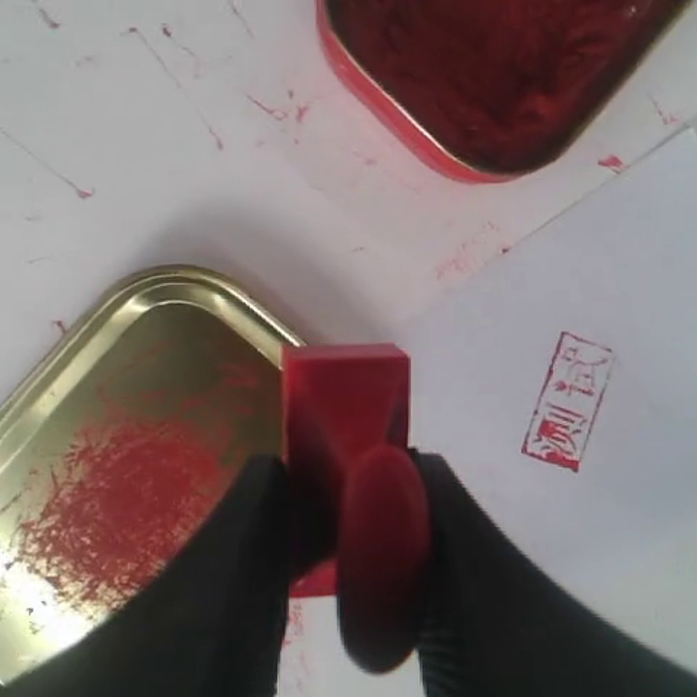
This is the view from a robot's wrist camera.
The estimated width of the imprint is 1.9 centimeters.
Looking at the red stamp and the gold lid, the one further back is the gold lid.
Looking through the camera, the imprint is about 22.5 centimeters away.
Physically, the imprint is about 4.0 centimeters in length.
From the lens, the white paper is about 23.0 centimeters away.
